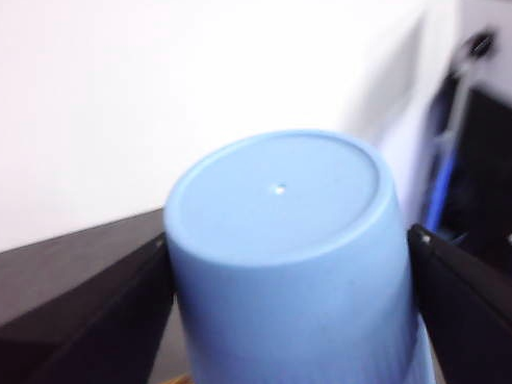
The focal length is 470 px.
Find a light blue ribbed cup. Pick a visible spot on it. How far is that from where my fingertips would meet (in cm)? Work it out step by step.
Where the fingertips would meet: pixel (293, 241), depth ≈ 13.3 cm
Light blue ribbed cup: pixel (284, 231), depth ≈ 9.9 cm
Ahead = object depth - fingertip depth = 9.9 - 13.3 = -3.4 cm
Right of the fingertips ≈ -0.2 cm
Down from the fingertips ≈ -0.9 cm
Distance = √(ahead² + right² + down²) = √((-3.4)² + (-0.2)² + (-0.9)²) = 3.5 cm
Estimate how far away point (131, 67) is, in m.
0.687
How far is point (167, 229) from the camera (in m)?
0.109
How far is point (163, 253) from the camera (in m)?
0.116
